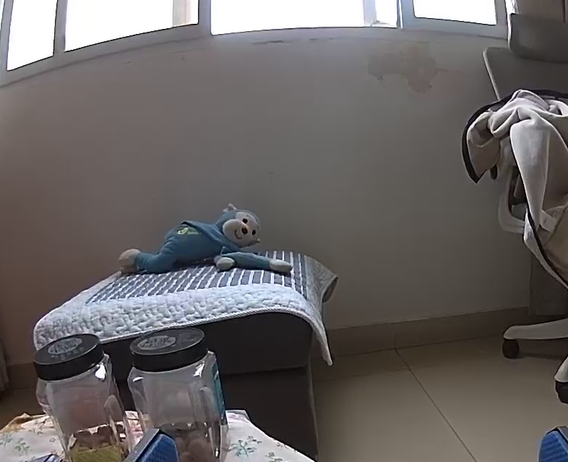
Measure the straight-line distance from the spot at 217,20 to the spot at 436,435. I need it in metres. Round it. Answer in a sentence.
It's about 1.3 m.
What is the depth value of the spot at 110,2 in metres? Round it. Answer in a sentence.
It's about 1.3 m away.
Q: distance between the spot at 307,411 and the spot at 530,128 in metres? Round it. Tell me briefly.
~0.8 m
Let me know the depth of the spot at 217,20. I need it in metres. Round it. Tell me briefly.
1.3 m.
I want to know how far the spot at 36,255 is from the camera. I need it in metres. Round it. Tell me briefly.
About 1.3 m.
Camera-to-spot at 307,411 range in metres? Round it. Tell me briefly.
0.8 m from the camera.
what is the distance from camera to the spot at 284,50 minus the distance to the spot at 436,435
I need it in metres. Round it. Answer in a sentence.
The gap is 0.4 m.
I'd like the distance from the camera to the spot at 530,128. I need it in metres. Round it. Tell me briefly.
Looks like 0.9 m.
